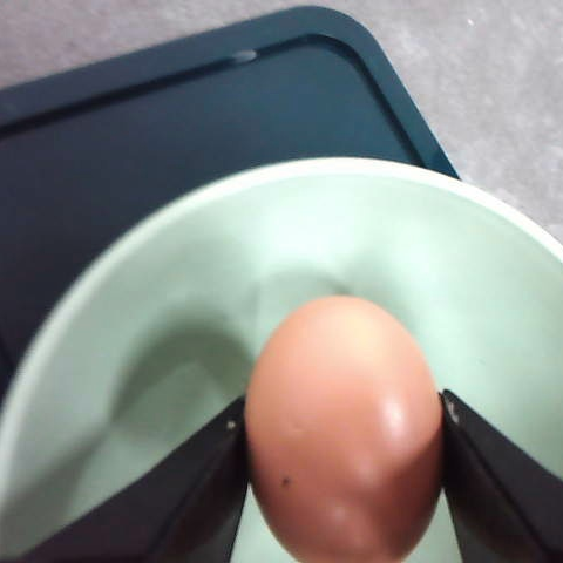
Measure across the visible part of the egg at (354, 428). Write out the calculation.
Physical span: about 3.8 cm
Endpoints: (246, 430), (440, 427)
Apparent span = sqrt((440 - 246)^2 + (430 - 427)^2) = 194 px
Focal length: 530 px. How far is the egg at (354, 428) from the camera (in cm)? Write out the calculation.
Depth = focal length * physical span / apparent span = 530 * 3.8 / 194 = 10.4 cm
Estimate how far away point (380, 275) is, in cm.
14.8
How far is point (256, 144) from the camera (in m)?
0.186
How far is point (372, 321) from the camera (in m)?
0.108
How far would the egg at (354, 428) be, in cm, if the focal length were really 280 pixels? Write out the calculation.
Depth = focal length * physical span / apparent span = 280 * 3.8 / 194 = 5.5 cm
